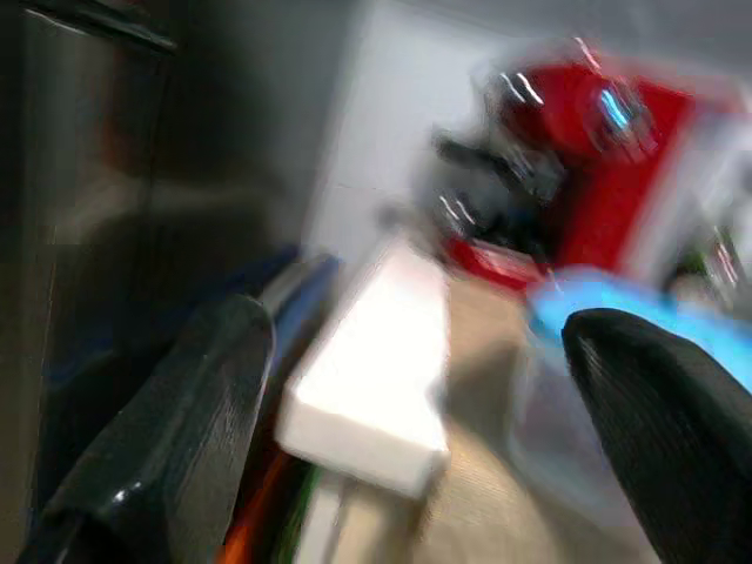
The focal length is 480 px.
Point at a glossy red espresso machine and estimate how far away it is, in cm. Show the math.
Pixel: (630, 143)
Opposite edges: (546, 274), (610, 59)
Apparent span = √((610 - 546)² + (274 - 59)²) = 224 px
Actual span ≈ 23.6 cm
Distance = focal length × actual span / apparent span = 480 × 23.6 / 224 = 50.6 cm
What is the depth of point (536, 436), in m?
0.225
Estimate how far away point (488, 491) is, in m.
0.232
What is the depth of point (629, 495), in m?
0.081
